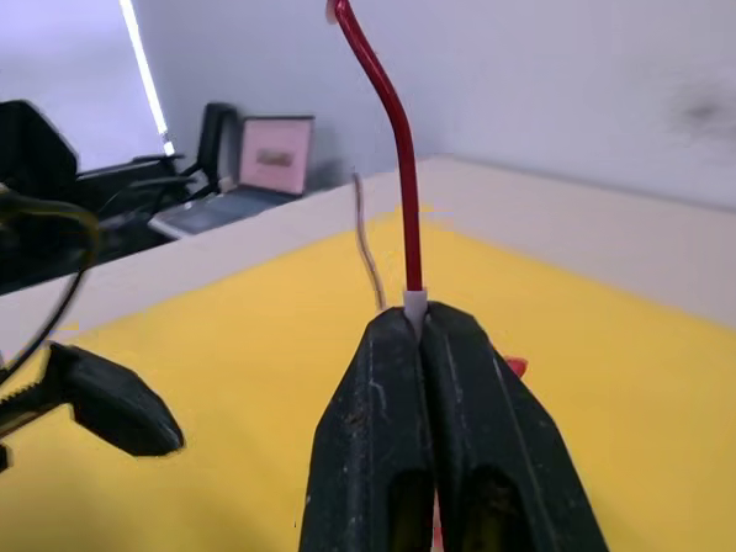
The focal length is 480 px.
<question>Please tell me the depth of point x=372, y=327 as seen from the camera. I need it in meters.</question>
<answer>It's about 0.082 meters away.</answer>
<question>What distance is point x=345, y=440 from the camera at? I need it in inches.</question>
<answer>It's 2.5 inches away.</answer>
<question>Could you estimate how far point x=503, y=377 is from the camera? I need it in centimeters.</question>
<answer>That's 7.1 centimeters.</answer>
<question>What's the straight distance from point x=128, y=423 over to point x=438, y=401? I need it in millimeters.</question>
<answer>Best guess: 143 millimeters.</answer>
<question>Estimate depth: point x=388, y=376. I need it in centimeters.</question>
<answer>Depth: 7.0 centimeters.</answer>
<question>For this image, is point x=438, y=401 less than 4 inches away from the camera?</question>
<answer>Yes.</answer>
